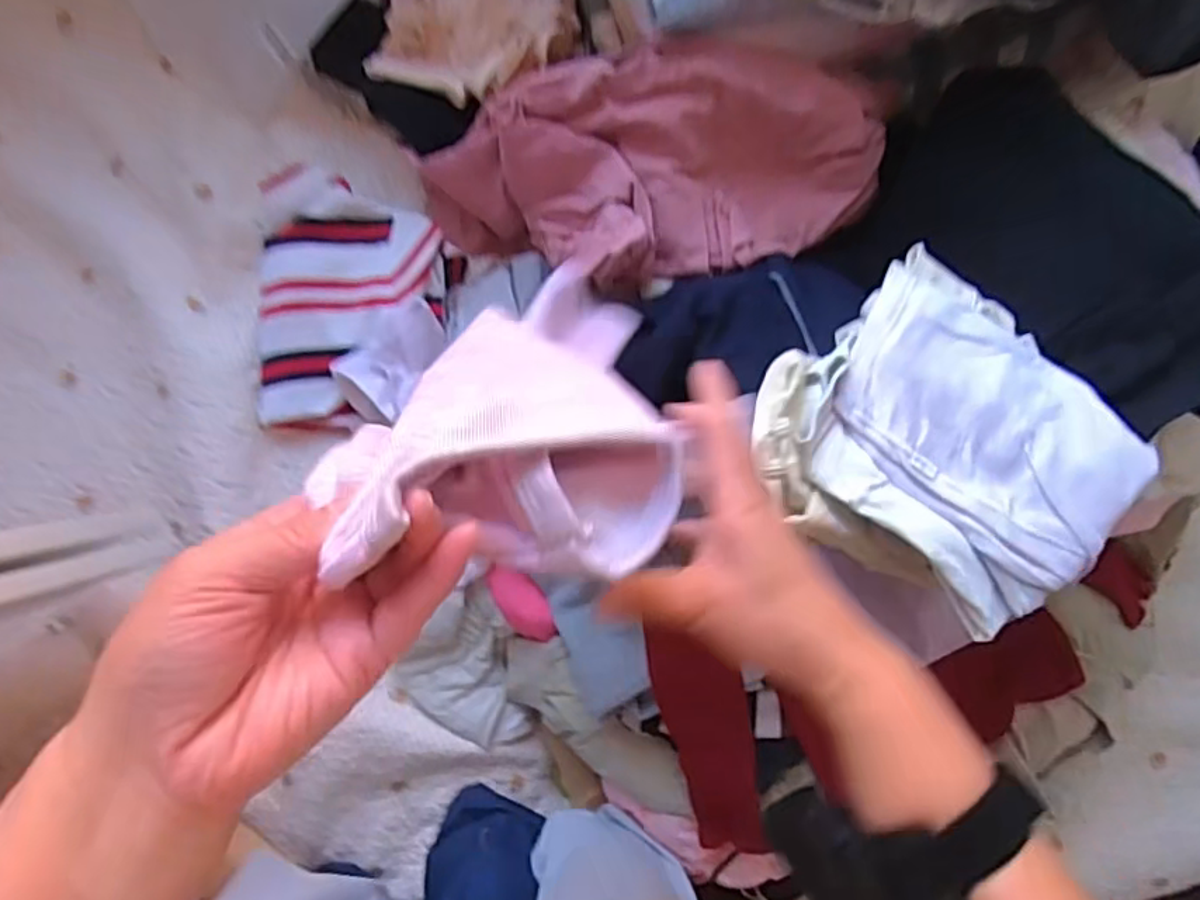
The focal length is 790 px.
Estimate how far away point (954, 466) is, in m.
0.55
